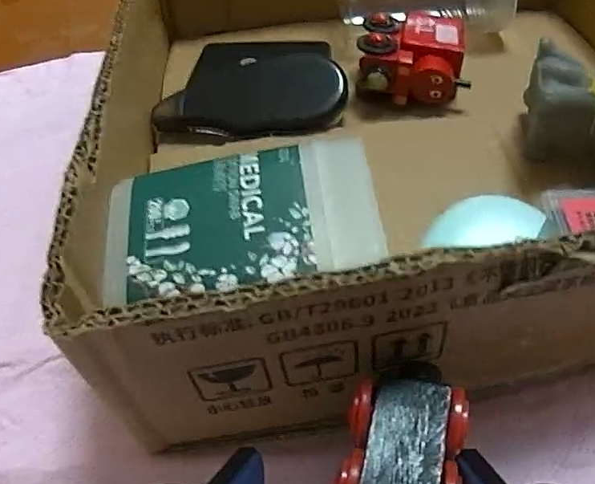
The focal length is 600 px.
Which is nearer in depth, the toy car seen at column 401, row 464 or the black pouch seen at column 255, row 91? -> That would be the toy car.
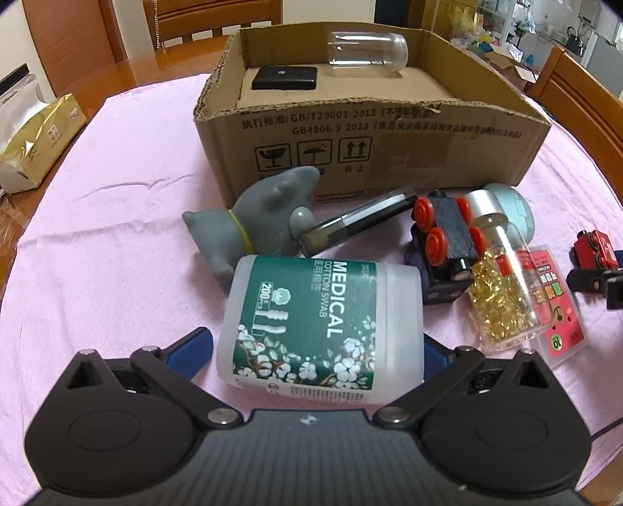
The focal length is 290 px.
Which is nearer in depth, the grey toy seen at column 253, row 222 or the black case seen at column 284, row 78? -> That would be the grey toy.
